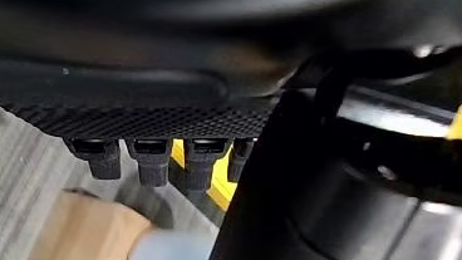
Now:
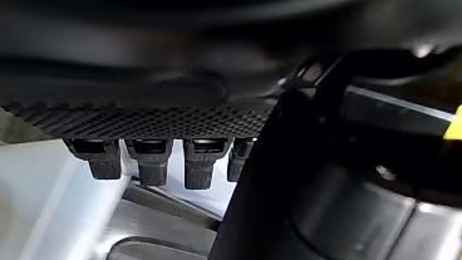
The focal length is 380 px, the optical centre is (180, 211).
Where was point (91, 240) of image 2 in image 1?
out of view
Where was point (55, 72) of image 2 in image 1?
on the gripper
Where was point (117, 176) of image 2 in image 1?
on the gripper
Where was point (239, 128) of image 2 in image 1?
on the gripper
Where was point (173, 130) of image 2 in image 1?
on the gripper
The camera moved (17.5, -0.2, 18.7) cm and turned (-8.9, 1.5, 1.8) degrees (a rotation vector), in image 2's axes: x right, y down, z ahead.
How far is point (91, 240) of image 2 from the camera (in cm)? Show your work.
Same point in image 1: out of view, so can't triangulate
Estimated depth ≈ 19.6 cm
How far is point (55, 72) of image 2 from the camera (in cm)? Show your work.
Same point in image 1: it moves with the camera, so can't triangulate
Estimated depth ≈ 5.2 cm
